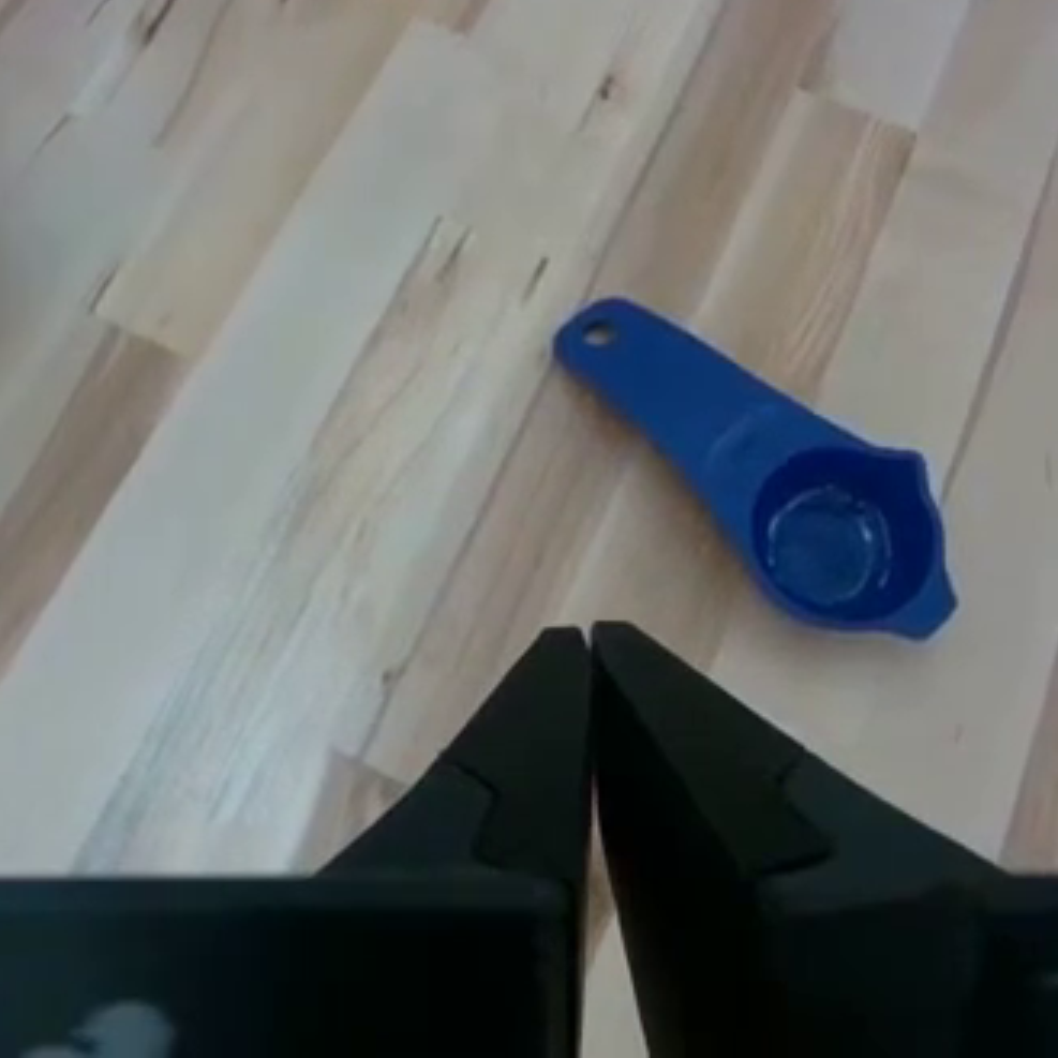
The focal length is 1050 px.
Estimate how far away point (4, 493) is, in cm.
30.4
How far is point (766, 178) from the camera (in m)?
0.345
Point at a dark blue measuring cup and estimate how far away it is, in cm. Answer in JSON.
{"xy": [818, 496], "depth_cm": 29.4}
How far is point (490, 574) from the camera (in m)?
0.298
